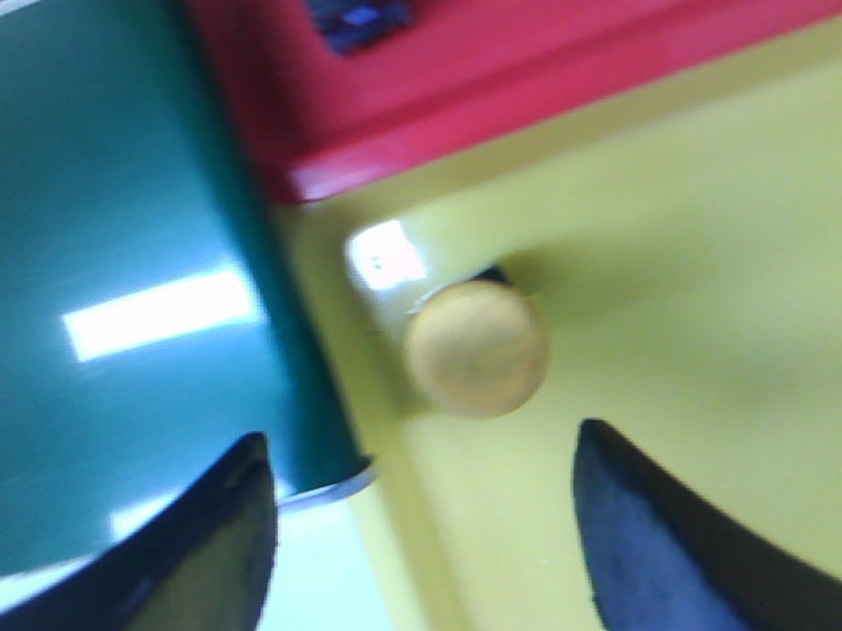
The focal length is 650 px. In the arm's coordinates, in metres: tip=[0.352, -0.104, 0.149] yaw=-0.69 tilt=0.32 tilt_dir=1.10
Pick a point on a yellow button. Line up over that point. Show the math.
Yellow button: pixel (475, 345)
Spot straight below the gripper: (446, 409)
Error right in the picture ≈ 0.008 m
Error up in the picture ≈ 0.017 m
Picture right, in the arm's axes = (cos(yaw), sin(yaw)) = (cos(-0.69), sin(-0.69)) = (0.771, -0.637)
Picture up, in the arm's axes = (-sin(yaw), cos(yaw)) = (0.637, 0.771)
Move = error right · picture right + error up · picture up = 0.008 · (0.771, -0.637) + 0.017 · (0.637, 0.771) = (0.017, 0.008) m
New position = tip + move = (0.352, -0.104) + (0.017, 0.008) = (0.369, -0.096) m
Length of the move = √(0.017² + 0.008²) = 0.019 m
Lined up already (within 0.02 m)? 0.019 < 0.02, so yes
